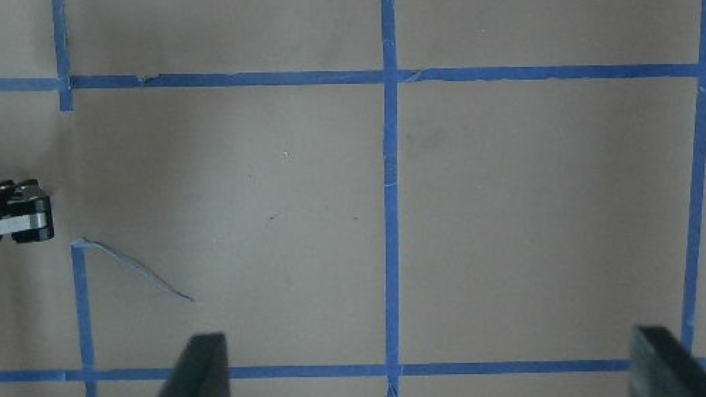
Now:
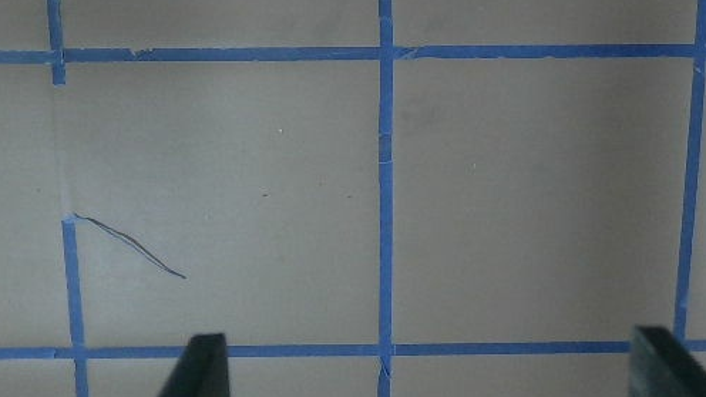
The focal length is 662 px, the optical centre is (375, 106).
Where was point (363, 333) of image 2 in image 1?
[370, 354]
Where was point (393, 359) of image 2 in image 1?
[400, 379]
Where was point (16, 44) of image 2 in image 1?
[24, 72]
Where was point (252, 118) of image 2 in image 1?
[258, 142]
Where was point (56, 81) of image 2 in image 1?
[63, 108]
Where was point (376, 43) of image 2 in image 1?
[380, 66]
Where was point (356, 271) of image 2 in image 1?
[363, 292]
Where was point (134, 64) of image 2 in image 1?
[141, 90]
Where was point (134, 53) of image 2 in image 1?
[141, 79]
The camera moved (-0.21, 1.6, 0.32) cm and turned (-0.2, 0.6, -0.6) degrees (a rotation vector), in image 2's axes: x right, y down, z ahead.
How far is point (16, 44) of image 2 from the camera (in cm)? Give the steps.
Same point in image 1: (24, 72)
Lens distortion: small
Without the rotation = (24, 72) rotated by (0.2, -0.6, 0.6) degrees = (15, 66)
Parallax in y = 66 - 44 = 22 px
Pixels from centre = 66 - 106 = -40 px
Depth = (focal length * move down - pixels from centre * move ahead) / parallax = (662 * 1.6 - (-40) * 0.32) / 22 = (1059.2 - (-12.8)) / 22 = 1072 / 22 = 48.7 cm
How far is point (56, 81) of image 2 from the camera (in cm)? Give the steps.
Same point in image 1: (63, 108)
Lens distortion: small
Without the rotation = (63, 108) rotated by (0.2, -0.6, 0.6) degrees = (54, 102)
Parallax in y = 102 - 81 = 21 px
Pixels from centre = 102 - 106 = -4 px
Depth = (focal length * move down - pixels from centre * move ahead) / parallax = (662 * 1.6 - (-4) * 0.32) / 21 = (1059.2 - (-1.28)) / 21 = 1060.48 / 21 = 50.5 cm
